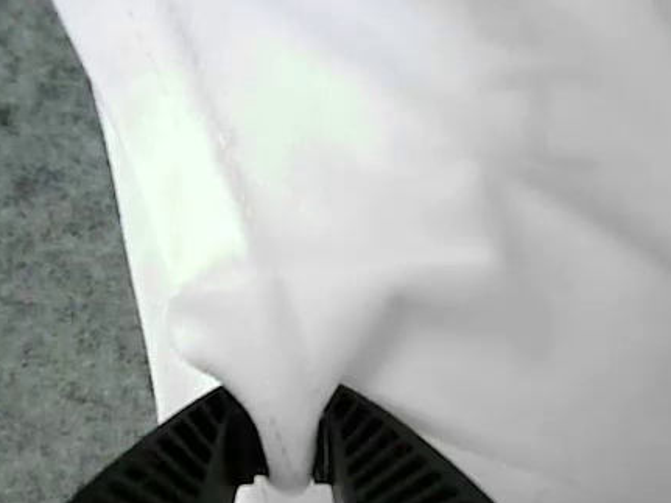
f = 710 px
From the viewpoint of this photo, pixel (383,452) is 4.2 in away.
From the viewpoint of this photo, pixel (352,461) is 4.1 in away.
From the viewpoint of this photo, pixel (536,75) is 5.6 in away.
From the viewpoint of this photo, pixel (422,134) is 5.6 in away.
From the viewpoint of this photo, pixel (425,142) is 5.6 in away.
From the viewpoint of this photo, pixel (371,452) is 4.2 in away.
